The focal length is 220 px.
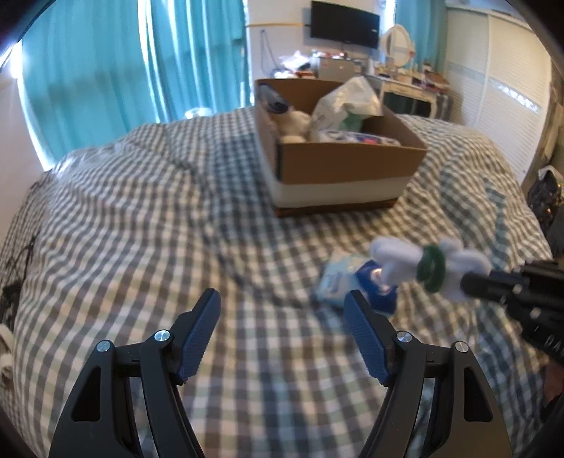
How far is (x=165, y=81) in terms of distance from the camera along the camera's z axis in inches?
56.91

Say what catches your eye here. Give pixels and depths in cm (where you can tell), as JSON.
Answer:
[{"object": "cardboard box", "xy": [348, 158], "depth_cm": 19.5}, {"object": "wall TV", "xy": [345, 25]}, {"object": "cluttered dresser", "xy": [405, 81], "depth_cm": 143.6}, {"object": "white wardrobe", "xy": [508, 88]}, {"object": "toy", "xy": [431, 264], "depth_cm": 12.0}, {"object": "checked bedspread", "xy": [158, 211], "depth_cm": 23.3}]

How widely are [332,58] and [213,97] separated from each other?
1.154 m

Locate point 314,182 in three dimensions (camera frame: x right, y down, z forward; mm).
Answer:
(36, -56, 218)

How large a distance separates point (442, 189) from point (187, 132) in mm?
510

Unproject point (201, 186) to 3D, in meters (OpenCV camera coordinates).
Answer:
(-0.116, -0.075, 0.302)

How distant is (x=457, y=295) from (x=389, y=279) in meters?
0.058

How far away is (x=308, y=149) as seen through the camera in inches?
7.19

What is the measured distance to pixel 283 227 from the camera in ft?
0.836

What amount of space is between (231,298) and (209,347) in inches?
2.33

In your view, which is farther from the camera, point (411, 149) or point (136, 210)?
point (136, 210)

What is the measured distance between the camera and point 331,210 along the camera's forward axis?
26.4cm

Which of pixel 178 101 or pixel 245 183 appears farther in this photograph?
pixel 178 101

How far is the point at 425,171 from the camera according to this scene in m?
0.310

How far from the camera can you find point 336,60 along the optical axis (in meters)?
1.279

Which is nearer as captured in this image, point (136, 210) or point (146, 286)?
point (146, 286)

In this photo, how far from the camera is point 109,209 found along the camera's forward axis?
0.207 metres

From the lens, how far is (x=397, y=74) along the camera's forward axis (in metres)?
1.434
